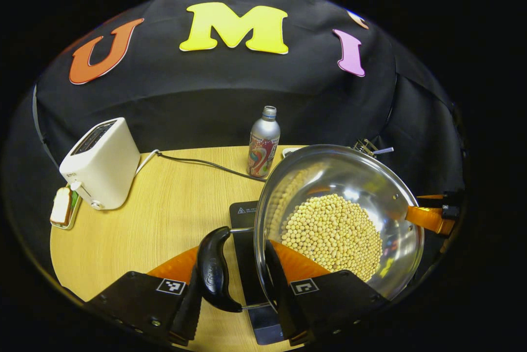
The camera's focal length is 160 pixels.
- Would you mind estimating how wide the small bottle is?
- around 5.7cm
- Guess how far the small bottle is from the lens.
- around 28.3cm
